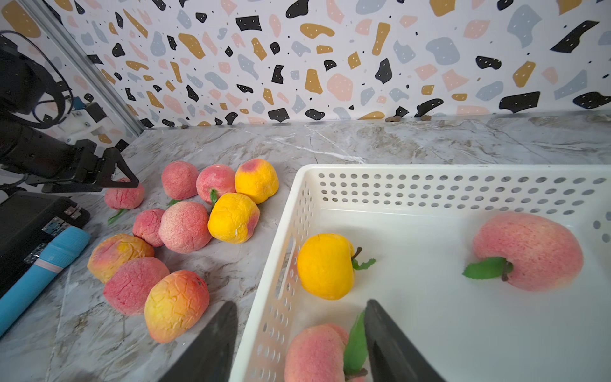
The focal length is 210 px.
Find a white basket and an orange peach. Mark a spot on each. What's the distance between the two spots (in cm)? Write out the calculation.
White basket: pixel (488, 332), depth ≈ 20.8 cm
Orange peach: pixel (179, 297), depth ≈ 23.6 cm
Offset across the image ≈ 31.7 cm
Depth offset = 23.6 − 20.8 = 2.8 cm
Straight-line distance = √(offset across the image² + depth offset²) = √(31.7² + 2.8²) = 31.8 cm
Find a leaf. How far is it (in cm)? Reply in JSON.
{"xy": [487, 269], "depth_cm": 22.0}
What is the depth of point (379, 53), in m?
0.412
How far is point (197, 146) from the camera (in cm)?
55.8
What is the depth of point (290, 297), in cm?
24.4
